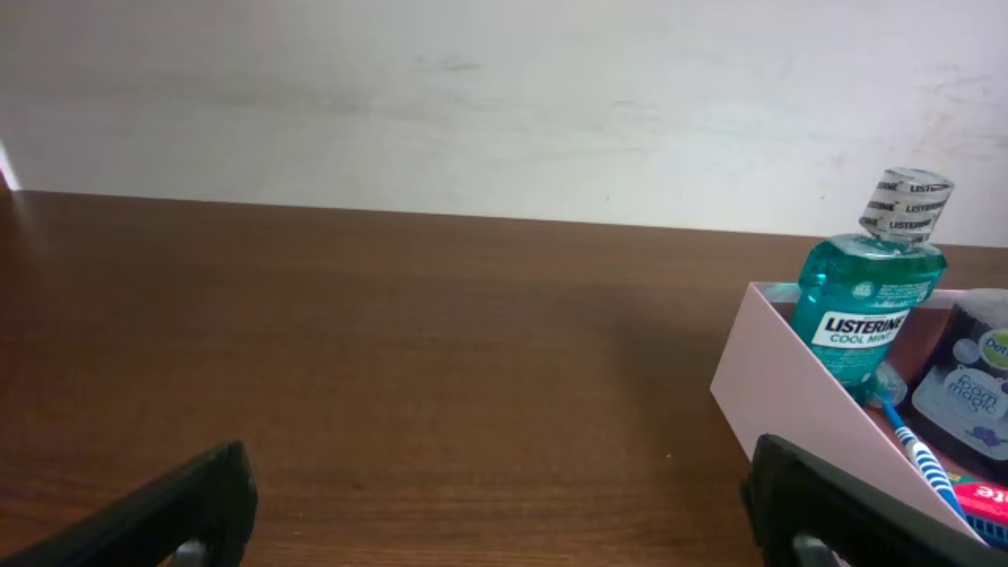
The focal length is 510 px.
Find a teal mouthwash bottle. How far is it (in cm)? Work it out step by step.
Position in the image: (870, 273)
Opposite edges: (822, 241), (920, 302)
Size in the image = √((920 - 822)² + (302 - 241)²) = 115 px
Physical size ≈ 6.5 cm
Depth = focal length · physical size / size in the image = 510 · 6.5 / 115 = 28.8 cm
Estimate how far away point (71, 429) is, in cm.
30.4
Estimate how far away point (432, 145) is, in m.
0.586
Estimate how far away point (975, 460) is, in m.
0.320
